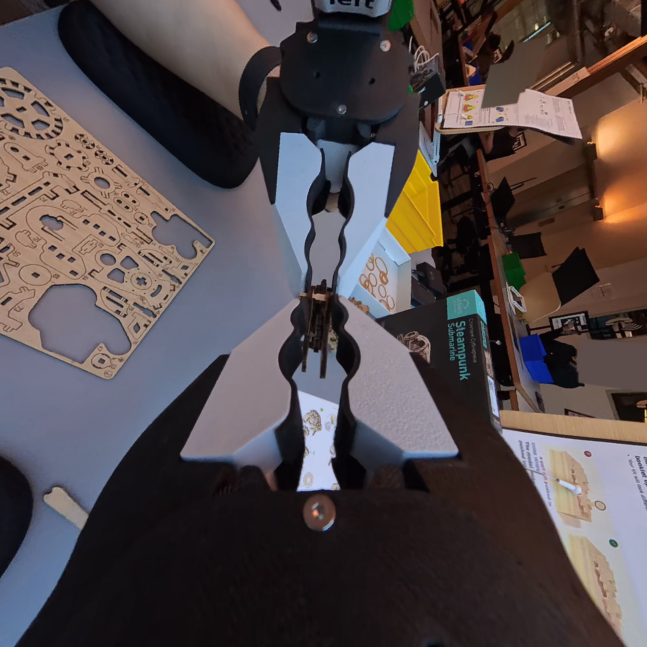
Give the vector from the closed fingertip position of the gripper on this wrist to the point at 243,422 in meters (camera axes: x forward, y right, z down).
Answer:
(-0.082, -0.019, 0.039)

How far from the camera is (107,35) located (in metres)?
0.240

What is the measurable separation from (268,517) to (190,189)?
0.324m

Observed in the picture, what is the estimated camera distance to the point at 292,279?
0.530 feet

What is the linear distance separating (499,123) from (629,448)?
1047 millimetres

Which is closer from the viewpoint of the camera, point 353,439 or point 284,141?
point 353,439

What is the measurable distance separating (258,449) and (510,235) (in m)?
2.987

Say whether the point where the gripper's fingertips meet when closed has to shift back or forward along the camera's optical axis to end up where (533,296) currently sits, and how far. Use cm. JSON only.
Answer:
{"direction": "forward", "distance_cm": 180.8}

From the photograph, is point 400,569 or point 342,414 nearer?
point 400,569

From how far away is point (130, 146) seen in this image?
25.2cm

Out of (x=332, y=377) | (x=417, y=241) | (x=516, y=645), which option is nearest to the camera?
(x=516, y=645)

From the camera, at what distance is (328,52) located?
15.0 centimetres

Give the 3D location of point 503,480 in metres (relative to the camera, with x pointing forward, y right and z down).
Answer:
(0.059, 0.039, 0.034)

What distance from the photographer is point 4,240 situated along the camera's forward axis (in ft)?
0.591

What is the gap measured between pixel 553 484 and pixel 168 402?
43.5 centimetres

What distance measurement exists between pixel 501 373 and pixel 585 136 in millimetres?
6234

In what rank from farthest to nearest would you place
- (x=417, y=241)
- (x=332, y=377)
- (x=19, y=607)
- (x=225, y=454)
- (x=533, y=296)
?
1. (x=533, y=296)
2. (x=417, y=241)
3. (x=332, y=377)
4. (x=19, y=607)
5. (x=225, y=454)

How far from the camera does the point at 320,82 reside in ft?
0.493

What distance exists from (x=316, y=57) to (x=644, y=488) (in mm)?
504

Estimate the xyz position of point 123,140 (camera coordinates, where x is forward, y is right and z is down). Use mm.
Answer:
(250, -184, -169)

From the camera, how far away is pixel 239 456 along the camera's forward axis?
6.4 cm

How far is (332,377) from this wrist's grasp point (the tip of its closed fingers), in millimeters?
248

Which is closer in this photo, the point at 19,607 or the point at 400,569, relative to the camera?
the point at 400,569

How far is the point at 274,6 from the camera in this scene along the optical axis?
19.71 inches

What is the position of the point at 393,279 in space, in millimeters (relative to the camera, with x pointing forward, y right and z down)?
(589, 152, -96)

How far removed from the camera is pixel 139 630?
0.038 m

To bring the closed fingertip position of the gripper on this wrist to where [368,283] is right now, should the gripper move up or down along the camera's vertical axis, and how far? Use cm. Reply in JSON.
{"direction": "up", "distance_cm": 6.3}
